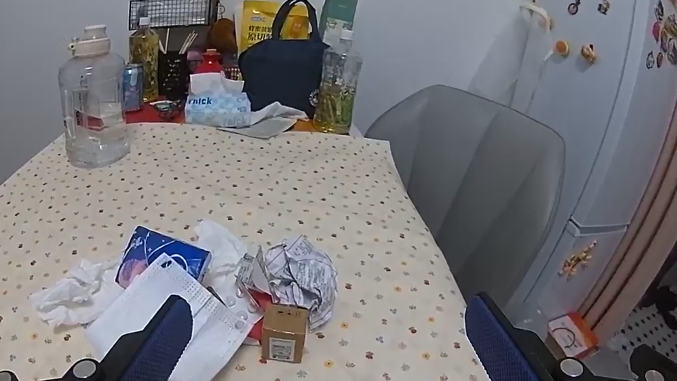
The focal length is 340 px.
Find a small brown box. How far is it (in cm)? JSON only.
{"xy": [285, 332], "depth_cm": 22.9}
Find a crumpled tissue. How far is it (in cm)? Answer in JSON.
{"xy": [65, 296], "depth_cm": 22.5}
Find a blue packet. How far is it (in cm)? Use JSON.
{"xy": [151, 245], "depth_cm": 25.1}
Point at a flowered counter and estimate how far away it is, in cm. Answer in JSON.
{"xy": [327, 190], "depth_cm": 51.4}
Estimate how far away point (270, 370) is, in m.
0.245
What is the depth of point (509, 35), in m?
1.064
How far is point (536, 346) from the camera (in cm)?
7.2
